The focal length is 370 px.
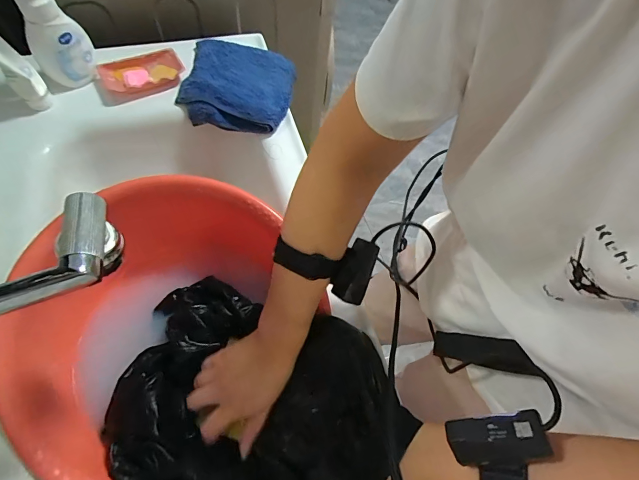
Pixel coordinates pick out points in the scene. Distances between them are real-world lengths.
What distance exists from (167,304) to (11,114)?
1.262 feet

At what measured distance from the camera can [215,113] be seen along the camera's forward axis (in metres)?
0.602

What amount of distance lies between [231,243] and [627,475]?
18.28 inches

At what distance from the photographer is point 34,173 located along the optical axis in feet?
1.792

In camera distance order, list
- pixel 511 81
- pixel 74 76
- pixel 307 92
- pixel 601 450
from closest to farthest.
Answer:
pixel 511 81, pixel 601 450, pixel 74 76, pixel 307 92

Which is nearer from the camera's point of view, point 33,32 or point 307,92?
point 33,32

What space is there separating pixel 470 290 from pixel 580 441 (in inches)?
6.41

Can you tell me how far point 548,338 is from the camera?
11.36 inches

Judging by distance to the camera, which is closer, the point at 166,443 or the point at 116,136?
the point at 166,443

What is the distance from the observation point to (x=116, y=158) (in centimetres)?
60.5

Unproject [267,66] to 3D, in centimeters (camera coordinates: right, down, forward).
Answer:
(-9.1, -30.5, 64.3)

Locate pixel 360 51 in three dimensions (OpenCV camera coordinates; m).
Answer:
(0.269, -1.238, 2.410)

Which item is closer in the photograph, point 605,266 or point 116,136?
point 605,266

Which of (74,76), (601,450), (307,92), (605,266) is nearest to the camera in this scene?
(605,266)

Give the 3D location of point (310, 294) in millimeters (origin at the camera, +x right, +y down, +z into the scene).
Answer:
(-10, 57, 386)

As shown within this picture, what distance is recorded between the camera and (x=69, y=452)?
379 mm

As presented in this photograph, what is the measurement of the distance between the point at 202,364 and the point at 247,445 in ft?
0.353

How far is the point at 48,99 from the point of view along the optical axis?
0.565m

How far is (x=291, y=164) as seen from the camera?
2.000ft

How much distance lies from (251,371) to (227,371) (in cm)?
3.1

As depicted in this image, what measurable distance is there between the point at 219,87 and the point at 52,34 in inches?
9.29

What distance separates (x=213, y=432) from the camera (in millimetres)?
402

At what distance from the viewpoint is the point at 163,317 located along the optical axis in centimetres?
50.0
